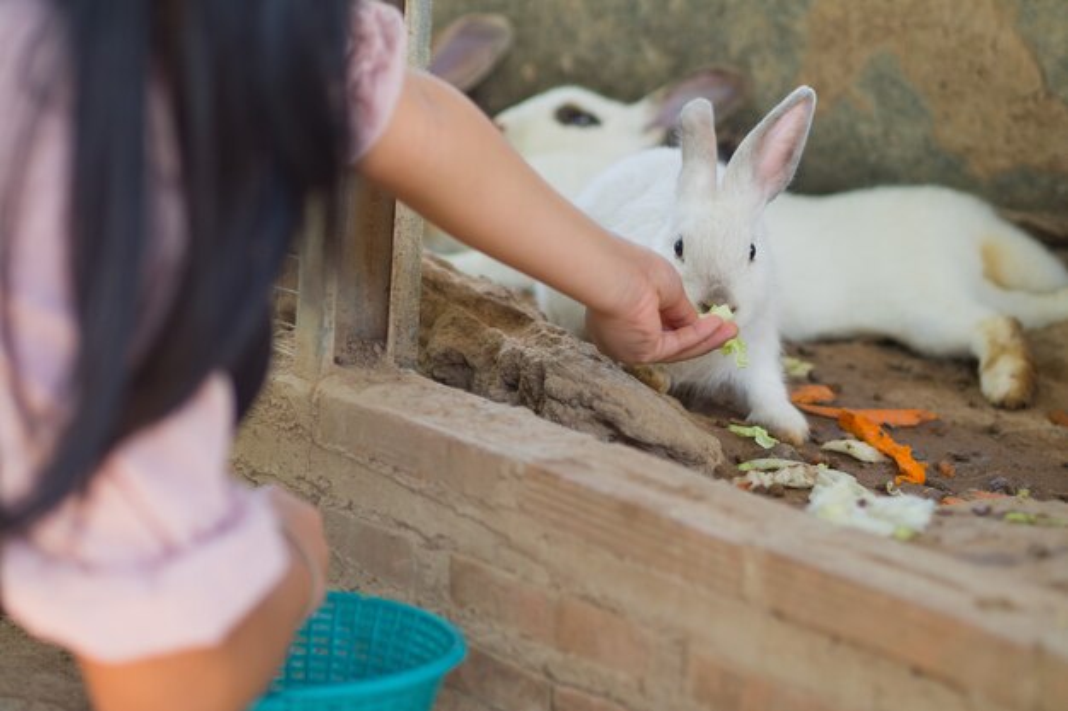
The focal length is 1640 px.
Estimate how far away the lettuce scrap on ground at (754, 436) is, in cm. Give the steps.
Endpoints: (730, 423), (775, 446)
Real size ≈ 10.2 cm
Size in pixels = √((775 - 730)² + (446 - 423)²) = 51 px
Distance from the camera = focal length · real size / size in pixels = 1640 · 10.2 / 51 = 328.0 cm
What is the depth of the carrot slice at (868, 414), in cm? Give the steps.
Endpoints: (799, 408), (936, 415)
Real size ≈ 30.9 cm
Size in pixels = √((936 - 799)² + (415 - 408)²) = 137 px
Distance from the camera = focal length · real size / size in pixels = 1640 · 30.9 / 137 = 369.9 cm
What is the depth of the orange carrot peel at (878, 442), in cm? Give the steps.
Endpoints: (846, 410), (925, 483)
Real size ≈ 22.1 cm
Size in pixels = √((925 - 846)² + (483 - 410)²) = 108 px
Distance from the camera = focal length · real size / size in pixels = 1640 · 22.1 / 108 = 335.6 cm
